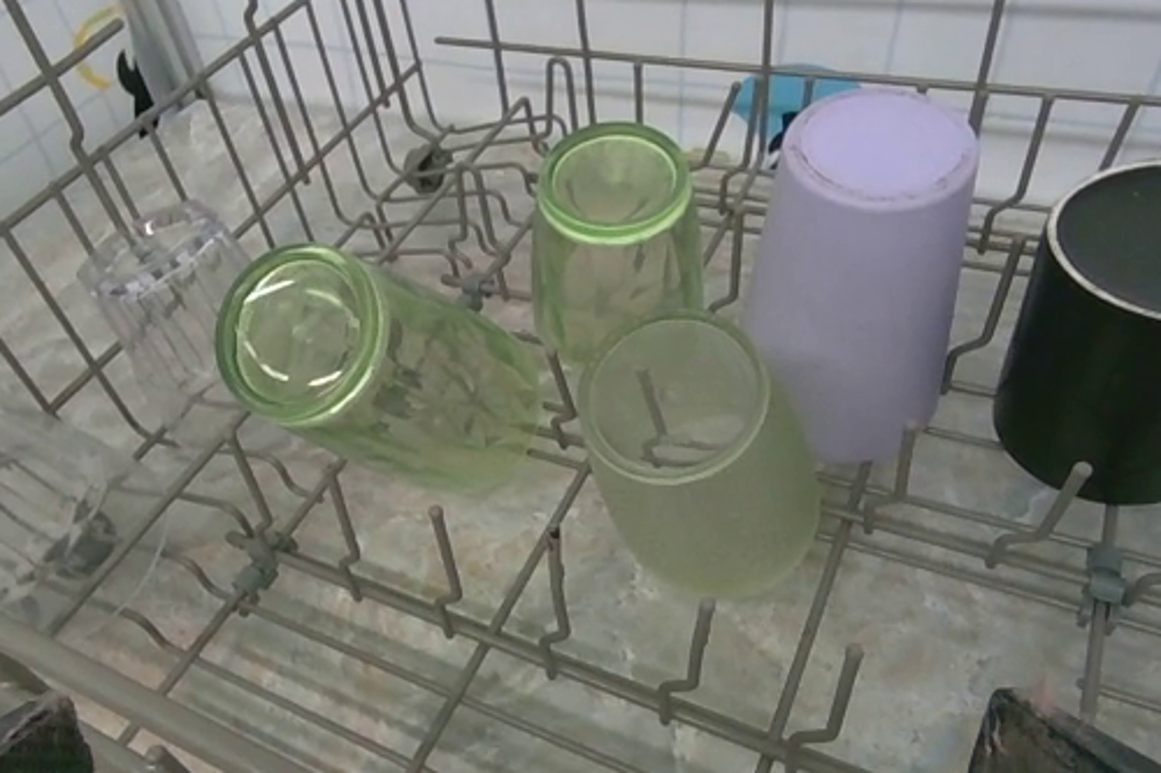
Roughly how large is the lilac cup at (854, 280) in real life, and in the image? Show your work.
Physical size ~ 15.0 cm
Opposite edges: (824, 462), (886, 88)
Apparent size = sqrt((886 - 824)**2 + (462 - 88)**2) = 379 px
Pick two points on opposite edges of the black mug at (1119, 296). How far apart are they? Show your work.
Physical size ~ 12.3 cm
Opposite edges: (1119, 168), (1119, 504)
Apparent size = 504 - 168 = 336 px
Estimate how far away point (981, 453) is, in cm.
40.8
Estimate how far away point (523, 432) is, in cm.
39.6
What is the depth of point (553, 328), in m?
0.42
